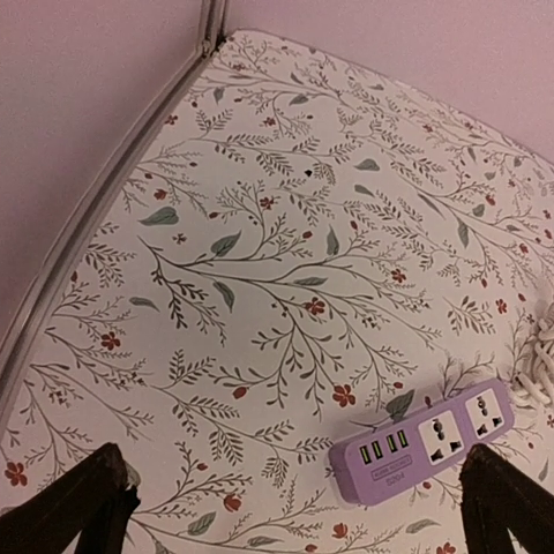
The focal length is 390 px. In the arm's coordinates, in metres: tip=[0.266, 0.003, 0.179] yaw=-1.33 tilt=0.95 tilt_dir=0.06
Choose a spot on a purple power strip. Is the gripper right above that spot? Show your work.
Purple power strip: at (382, 462)
Spot straight below the gripper: (227, 466)
Gap right in the image ≈ 0.103 m
Gap up in the image ≈ 0.003 m
Image right, in the arm's axes = (cos(yaw), sin(yaw)) = (cos(-1.33), sin(-1.33)) = (0.238, -0.971)
Image up, in the arm's axes = (-sin(yaw), cos(yaw)) = (0.971, 0.238)
Move = gap right × image right + gap up × image up = 0.103 × (0.238, -0.971) + 0.003 × (0.971, 0.238) = (0.027, -0.099) m
New position = tip + move = (0.266, 0.003) + (0.027, -0.099) = (0.293, -0.096) m
Distance to move = √(0.027² + (-0.099)²) = 0.103 m
Lined up (within 0.02 m)? 0.103 ≥ 0.02, so no
